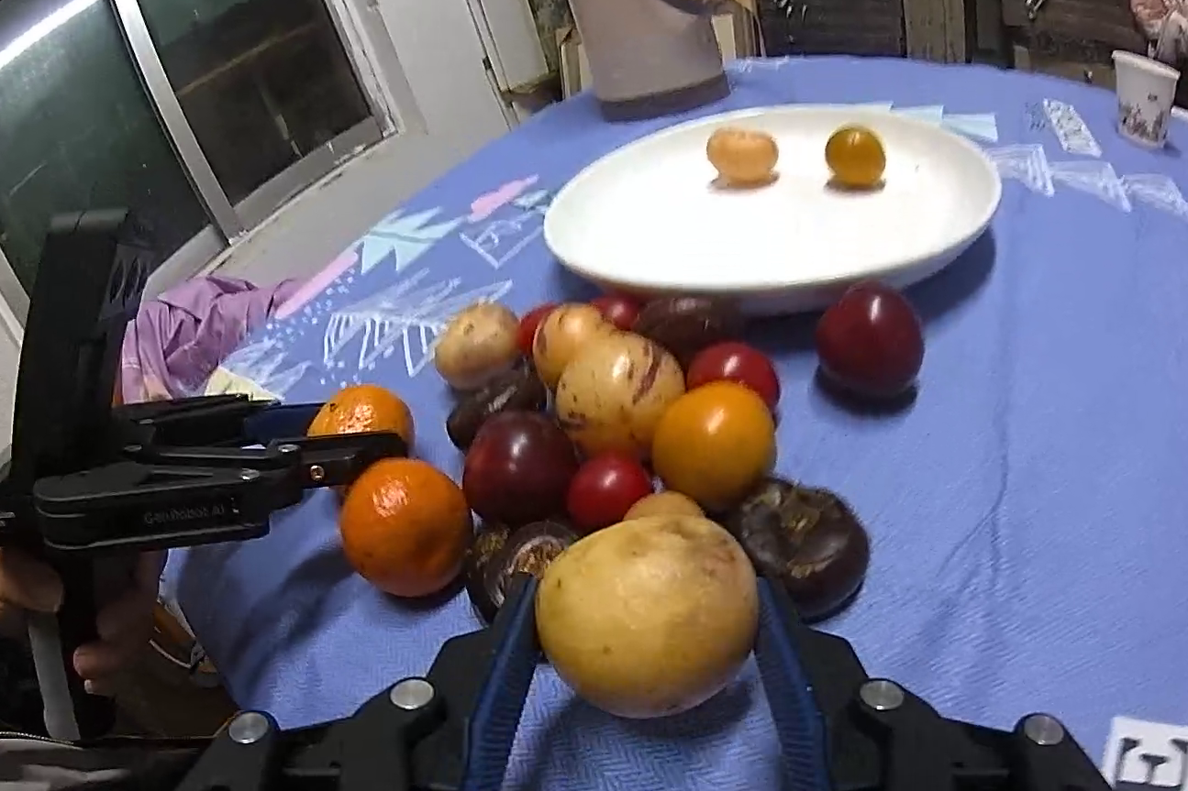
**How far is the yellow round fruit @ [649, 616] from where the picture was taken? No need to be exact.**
I'd estimate 10 cm.

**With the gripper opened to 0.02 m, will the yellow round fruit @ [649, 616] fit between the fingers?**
No

